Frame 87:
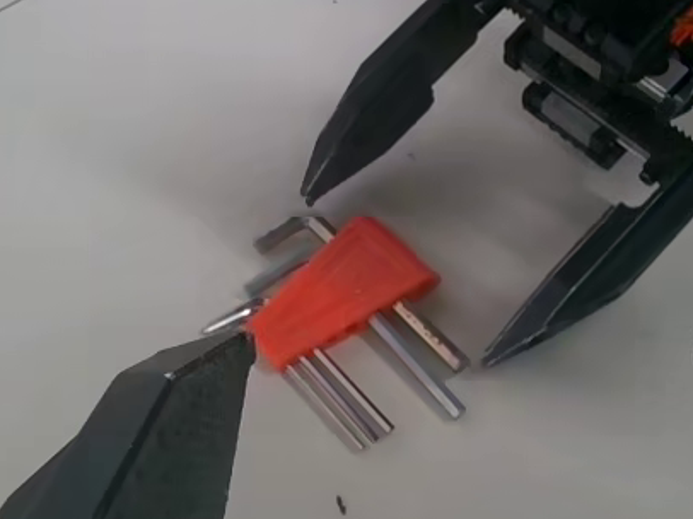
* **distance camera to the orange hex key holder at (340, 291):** 18 cm
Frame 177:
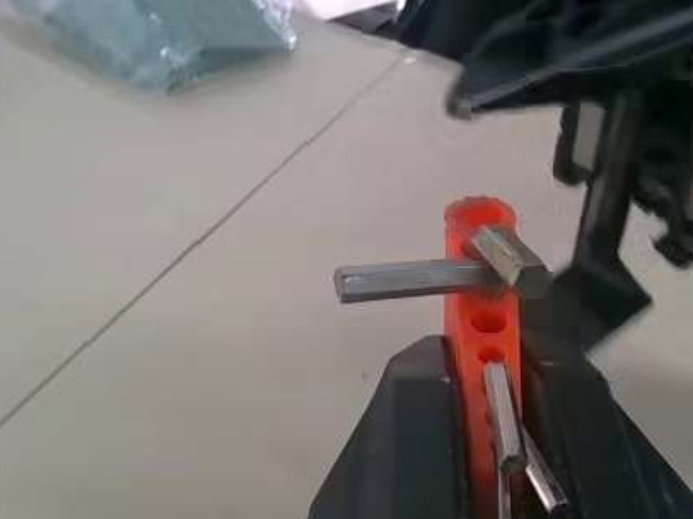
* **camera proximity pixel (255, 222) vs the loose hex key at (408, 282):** the loose hex key at (408, 282)
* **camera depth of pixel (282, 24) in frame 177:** 61 cm
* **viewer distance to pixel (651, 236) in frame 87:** 16 cm
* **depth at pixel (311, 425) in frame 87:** 16 cm
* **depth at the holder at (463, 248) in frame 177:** 9 cm
